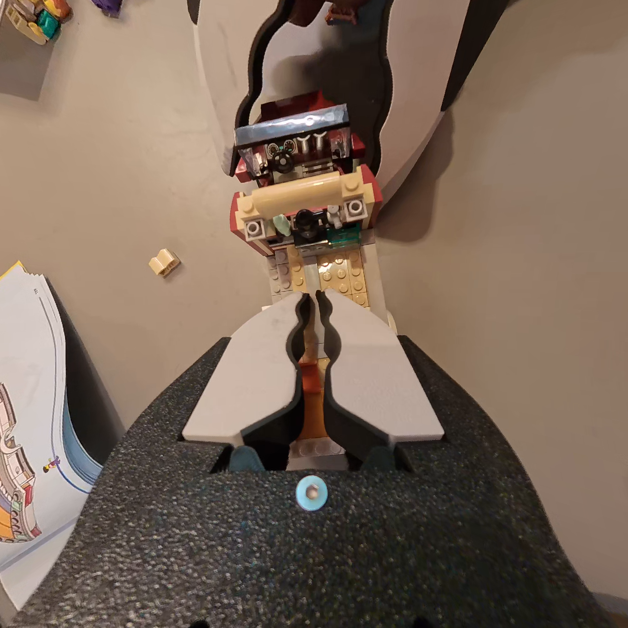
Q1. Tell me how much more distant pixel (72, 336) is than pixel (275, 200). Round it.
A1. 0.09 metres.

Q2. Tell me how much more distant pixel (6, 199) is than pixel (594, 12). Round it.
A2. 0.04 metres.

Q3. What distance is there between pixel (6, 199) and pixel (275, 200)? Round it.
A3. 0.24 metres.

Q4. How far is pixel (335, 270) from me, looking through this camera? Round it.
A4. 0.14 metres.

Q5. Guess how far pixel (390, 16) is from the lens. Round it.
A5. 0.09 metres.

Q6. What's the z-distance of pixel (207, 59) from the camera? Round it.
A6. 0.11 metres.

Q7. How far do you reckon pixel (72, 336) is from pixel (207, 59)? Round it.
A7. 0.19 metres.

